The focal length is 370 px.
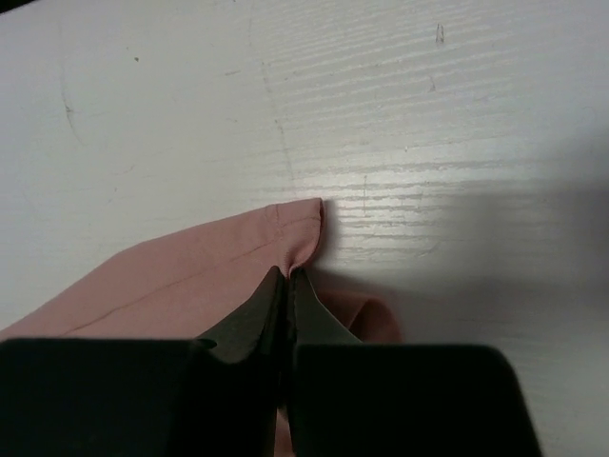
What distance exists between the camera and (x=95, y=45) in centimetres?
19.6

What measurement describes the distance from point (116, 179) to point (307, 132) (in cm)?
10.7

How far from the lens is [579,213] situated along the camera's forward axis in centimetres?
12.2

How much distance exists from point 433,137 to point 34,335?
0.240 meters

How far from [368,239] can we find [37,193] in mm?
195

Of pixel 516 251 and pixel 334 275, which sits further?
pixel 334 275

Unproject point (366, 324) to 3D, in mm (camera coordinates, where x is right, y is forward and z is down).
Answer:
(24, 145, 35)

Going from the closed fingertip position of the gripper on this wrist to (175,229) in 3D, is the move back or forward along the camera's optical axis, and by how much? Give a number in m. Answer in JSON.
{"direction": "forward", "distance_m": 0.031}

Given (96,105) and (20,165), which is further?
(20,165)

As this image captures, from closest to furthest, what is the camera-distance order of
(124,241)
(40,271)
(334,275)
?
(334,275) < (124,241) < (40,271)

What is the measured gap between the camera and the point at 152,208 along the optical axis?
18.5cm

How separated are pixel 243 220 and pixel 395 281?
0.230 ft

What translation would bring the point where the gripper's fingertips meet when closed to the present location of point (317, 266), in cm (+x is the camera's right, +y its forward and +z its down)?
(1.2, 0.5, -0.3)

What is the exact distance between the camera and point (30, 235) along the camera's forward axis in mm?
218

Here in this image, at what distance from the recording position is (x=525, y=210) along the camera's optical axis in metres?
0.127

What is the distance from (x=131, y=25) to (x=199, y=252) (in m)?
0.122

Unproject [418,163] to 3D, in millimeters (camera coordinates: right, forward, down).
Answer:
(43, 140, -27)

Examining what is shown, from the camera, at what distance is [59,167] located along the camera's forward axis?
0.208 metres

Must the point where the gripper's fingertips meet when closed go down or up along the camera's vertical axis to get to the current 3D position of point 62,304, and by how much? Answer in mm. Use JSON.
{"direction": "down", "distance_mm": 23}

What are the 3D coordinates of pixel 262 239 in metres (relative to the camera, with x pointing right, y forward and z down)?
(-0.018, 0.161, 0.002)

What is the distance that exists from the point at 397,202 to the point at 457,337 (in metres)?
0.055

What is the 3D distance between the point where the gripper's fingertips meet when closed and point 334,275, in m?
0.019

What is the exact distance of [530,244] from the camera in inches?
5.01

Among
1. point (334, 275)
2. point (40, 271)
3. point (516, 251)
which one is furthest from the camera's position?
point (40, 271)

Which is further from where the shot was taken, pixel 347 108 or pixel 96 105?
pixel 96 105

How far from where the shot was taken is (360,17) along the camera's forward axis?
0.146 m

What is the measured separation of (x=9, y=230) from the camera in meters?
0.225
